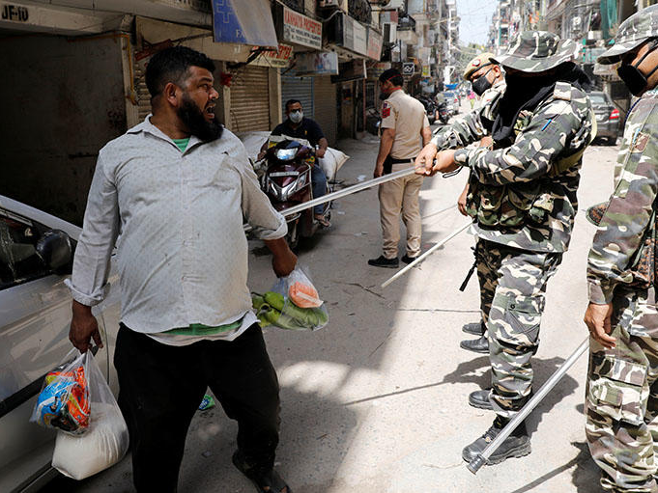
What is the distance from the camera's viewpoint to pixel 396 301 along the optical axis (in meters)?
5.19

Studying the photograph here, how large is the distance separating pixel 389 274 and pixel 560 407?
2774 millimetres

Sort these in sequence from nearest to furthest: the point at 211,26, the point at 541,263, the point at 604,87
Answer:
the point at 541,263 → the point at 211,26 → the point at 604,87

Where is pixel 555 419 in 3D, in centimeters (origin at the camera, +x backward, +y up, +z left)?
(-322, -97, -127)

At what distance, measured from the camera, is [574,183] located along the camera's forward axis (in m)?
2.89

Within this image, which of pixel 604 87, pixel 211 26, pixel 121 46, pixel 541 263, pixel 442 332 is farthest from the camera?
pixel 604 87

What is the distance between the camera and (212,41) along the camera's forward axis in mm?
8682

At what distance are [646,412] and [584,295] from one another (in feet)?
10.0

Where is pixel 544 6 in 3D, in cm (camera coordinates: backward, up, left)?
(-6068, 2545, -2280)

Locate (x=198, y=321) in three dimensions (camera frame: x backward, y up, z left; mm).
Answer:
(-2048, -267, 461)

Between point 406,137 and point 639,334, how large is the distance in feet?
13.5

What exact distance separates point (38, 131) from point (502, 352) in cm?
683

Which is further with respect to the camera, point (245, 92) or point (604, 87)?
point (604, 87)

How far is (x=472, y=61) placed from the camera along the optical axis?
4.67 meters

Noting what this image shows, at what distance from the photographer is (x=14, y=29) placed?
21.4 feet

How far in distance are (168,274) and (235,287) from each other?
0.25 metres

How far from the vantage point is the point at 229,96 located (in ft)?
31.7

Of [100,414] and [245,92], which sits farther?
[245,92]

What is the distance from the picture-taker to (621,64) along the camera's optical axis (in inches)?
86.2

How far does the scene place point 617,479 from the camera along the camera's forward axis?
223 cm

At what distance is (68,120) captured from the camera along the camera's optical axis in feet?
23.9

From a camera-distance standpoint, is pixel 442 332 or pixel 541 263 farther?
pixel 442 332

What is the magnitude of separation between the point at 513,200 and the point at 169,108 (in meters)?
1.66
